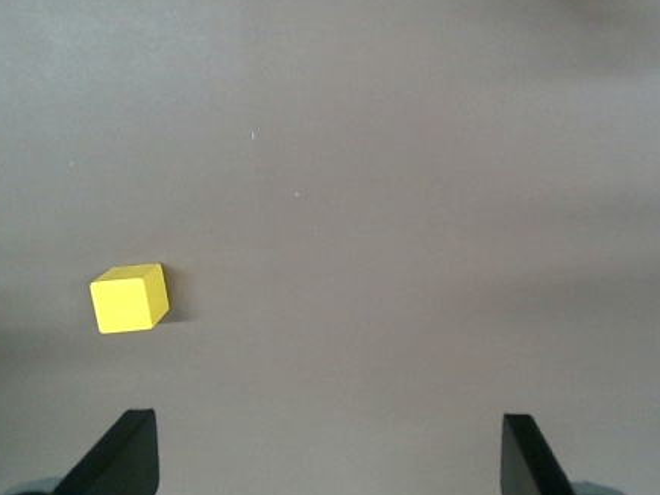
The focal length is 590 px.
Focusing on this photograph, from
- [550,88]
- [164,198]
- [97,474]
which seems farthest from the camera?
[164,198]

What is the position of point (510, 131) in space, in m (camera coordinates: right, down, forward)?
(0.166, -0.107, 0.524)

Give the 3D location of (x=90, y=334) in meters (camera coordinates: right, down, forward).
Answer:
(-0.237, 0.086, 0.606)

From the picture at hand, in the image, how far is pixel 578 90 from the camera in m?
0.510

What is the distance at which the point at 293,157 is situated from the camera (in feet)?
1.790

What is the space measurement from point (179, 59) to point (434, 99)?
0.764ft

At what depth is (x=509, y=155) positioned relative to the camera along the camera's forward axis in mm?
530

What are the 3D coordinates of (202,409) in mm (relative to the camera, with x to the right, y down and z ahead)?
(-129, 164, 619)

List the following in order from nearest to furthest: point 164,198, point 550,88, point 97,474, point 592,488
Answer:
point 97,474 < point 550,88 < point 164,198 < point 592,488

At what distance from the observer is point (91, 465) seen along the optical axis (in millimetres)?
127

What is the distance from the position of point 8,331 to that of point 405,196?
41.7cm

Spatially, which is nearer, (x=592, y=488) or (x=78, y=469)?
(x=78, y=469)

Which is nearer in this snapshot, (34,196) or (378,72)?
(378,72)

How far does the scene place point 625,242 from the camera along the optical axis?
21.34 inches

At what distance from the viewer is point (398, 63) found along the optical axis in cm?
51.6

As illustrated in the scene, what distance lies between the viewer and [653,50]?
0.496 meters

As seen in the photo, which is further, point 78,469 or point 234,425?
point 234,425

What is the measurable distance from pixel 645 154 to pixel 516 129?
4.87 inches

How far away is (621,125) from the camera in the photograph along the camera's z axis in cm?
51.5

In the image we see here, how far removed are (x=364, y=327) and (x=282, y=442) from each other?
0.153 meters

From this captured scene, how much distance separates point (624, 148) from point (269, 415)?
0.435 metres

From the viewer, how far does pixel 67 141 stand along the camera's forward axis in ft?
1.830

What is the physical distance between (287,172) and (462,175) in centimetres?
16.3
